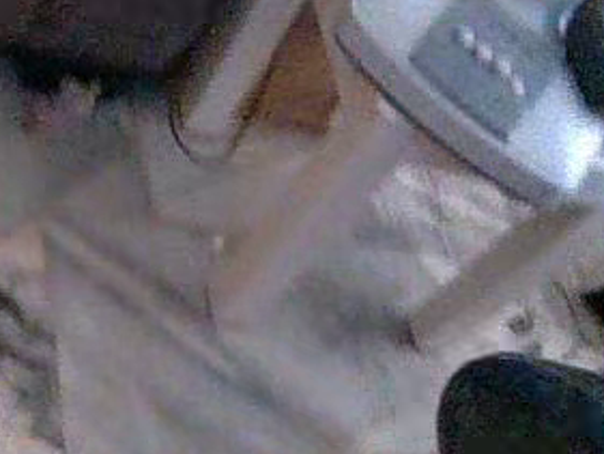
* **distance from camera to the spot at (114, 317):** 884 mm
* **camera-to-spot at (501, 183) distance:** 727 mm
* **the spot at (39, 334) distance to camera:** 826 mm
